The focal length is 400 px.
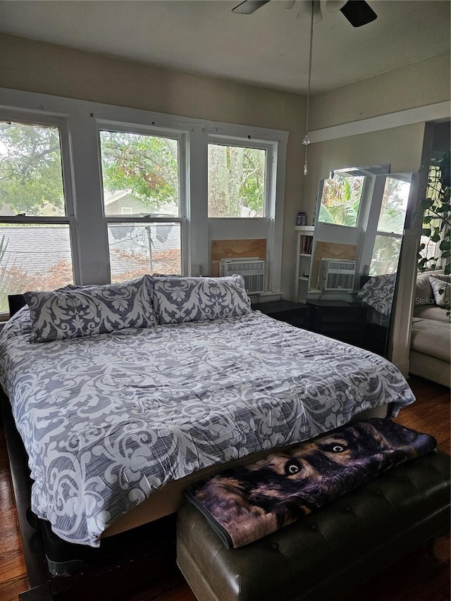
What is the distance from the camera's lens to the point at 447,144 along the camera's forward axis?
361 cm

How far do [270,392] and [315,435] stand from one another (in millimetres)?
288

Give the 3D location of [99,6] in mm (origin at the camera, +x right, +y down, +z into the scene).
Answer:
(-692, -1616, 2172)

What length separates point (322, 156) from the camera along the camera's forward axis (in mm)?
3861

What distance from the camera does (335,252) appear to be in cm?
364

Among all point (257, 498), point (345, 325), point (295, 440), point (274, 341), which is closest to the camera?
point (257, 498)

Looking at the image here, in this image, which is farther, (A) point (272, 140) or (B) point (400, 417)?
(A) point (272, 140)

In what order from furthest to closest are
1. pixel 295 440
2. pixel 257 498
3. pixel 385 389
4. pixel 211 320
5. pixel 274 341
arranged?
pixel 211 320
pixel 274 341
pixel 385 389
pixel 295 440
pixel 257 498

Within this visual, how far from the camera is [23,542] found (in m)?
1.57

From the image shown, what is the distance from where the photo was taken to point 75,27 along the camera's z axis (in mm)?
2436

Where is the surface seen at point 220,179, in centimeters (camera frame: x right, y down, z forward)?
(-5, -112, 365)

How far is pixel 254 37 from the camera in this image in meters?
2.54

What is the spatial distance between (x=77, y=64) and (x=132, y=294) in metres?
1.70

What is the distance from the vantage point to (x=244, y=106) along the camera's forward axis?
3572 mm

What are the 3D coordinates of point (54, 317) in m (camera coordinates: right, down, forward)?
(-1.07, 0.11, 2.47)

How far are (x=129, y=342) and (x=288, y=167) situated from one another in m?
2.51

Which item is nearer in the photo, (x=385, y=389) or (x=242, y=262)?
(x=385, y=389)

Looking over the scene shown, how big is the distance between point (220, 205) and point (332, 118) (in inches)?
52.1

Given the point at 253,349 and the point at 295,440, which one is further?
the point at 253,349

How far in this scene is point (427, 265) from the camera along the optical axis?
4074mm

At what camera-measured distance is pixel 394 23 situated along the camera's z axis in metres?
2.35

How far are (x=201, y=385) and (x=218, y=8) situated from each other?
2041 millimetres

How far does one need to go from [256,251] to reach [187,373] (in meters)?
2.21
